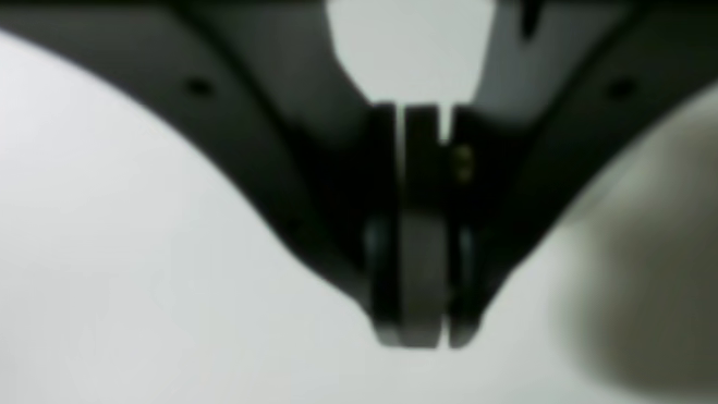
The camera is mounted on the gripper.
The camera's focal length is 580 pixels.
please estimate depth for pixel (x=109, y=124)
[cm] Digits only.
18.1
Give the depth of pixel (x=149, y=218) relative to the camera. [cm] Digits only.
17.9
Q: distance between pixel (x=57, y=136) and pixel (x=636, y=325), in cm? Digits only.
18.2
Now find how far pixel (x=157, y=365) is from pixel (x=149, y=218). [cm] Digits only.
4.4
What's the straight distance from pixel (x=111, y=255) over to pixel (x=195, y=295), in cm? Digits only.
2.7
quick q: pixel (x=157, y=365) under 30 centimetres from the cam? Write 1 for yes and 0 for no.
1
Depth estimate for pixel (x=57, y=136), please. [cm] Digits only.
18.1
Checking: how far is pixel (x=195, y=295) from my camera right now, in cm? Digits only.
17.8
